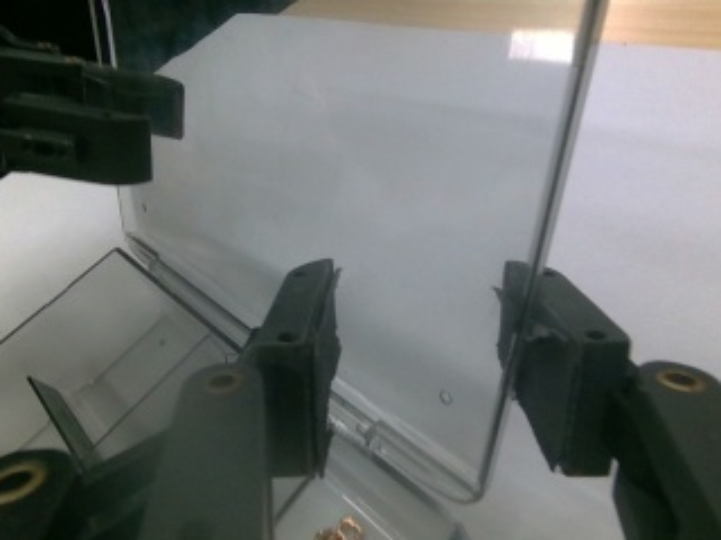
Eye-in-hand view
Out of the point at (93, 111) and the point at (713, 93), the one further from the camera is the point at (713, 93).
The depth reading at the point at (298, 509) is 158mm.
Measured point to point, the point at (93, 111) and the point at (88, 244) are 185mm apart.
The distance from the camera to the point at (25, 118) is 150mm.
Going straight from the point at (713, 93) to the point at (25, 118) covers 277mm.
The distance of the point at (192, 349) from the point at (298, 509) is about 88mm.
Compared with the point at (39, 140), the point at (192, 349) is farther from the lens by 64mm.
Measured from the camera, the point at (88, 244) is 312mm away.
